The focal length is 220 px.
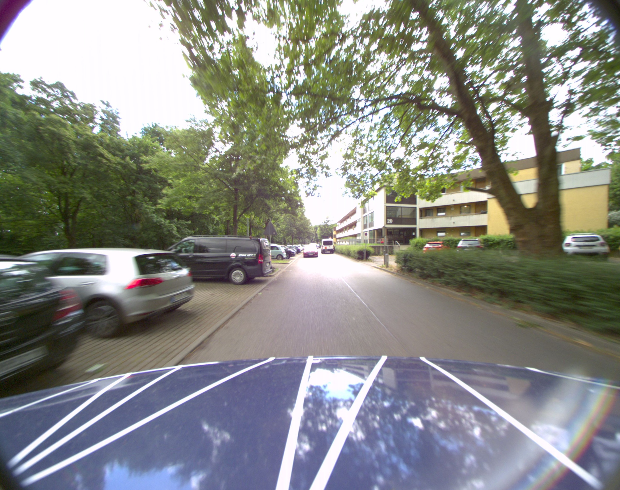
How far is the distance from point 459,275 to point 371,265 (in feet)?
32.9

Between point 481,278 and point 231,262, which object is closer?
point 481,278

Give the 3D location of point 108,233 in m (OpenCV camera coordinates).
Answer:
(-14.11, -0.97, 15.18)

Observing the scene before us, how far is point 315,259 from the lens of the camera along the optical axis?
23710mm

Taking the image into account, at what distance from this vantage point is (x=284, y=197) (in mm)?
11439

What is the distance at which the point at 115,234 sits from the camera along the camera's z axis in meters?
17.7

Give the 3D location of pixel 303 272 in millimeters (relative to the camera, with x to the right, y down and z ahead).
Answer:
(-476, 1527, 13326)

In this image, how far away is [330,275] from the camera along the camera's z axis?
11.5m

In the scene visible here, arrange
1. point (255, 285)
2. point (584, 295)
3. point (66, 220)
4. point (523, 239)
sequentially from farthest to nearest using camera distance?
point (66, 220) → point (255, 285) → point (523, 239) → point (584, 295)

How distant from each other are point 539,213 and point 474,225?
22.9m

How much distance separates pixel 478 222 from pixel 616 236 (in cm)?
994

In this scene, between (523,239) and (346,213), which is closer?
(523,239)

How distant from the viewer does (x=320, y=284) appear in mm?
9122

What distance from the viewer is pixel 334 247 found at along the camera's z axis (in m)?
36.0

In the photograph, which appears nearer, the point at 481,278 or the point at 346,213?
the point at 481,278

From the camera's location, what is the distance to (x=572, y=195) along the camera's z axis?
61.8 ft

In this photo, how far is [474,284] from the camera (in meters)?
5.41

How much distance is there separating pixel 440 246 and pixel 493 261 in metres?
16.4

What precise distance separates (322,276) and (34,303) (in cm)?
979

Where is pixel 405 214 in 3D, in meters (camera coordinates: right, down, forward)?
(13.68, -4.72, 31.60)

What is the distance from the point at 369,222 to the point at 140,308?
35.1m

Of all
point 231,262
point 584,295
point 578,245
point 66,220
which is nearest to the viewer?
point 584,295

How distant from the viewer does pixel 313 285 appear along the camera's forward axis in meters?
8.90
